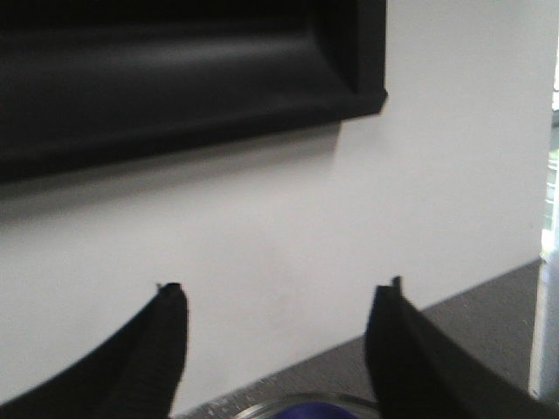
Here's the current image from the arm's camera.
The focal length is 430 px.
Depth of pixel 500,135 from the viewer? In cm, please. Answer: 60.3 cm
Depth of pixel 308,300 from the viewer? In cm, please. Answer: 53.1 cm
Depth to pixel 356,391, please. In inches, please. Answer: 19.7 in
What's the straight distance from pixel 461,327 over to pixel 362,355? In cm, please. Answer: 15.0 cm
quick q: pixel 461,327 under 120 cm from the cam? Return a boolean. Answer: true
